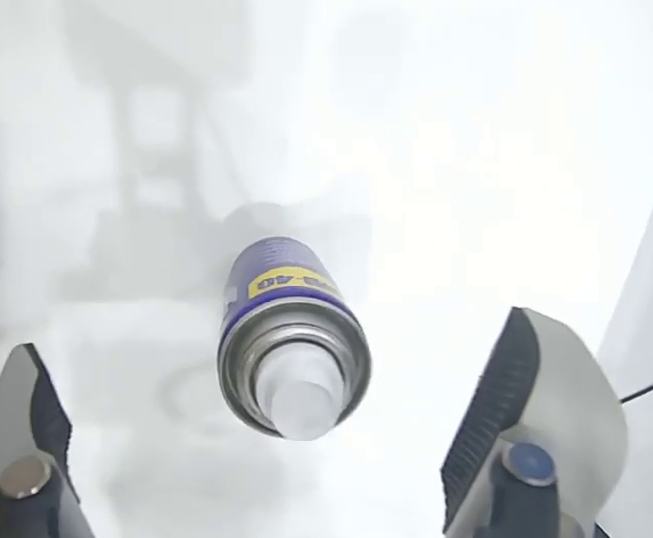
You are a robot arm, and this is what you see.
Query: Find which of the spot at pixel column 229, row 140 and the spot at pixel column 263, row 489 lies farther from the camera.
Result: spot at pixel column 263, row 489
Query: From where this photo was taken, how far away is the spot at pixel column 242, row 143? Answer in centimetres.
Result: 21.1
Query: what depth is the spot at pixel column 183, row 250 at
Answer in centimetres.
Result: 21.9
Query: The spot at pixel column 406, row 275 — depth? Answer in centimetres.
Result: 23.5
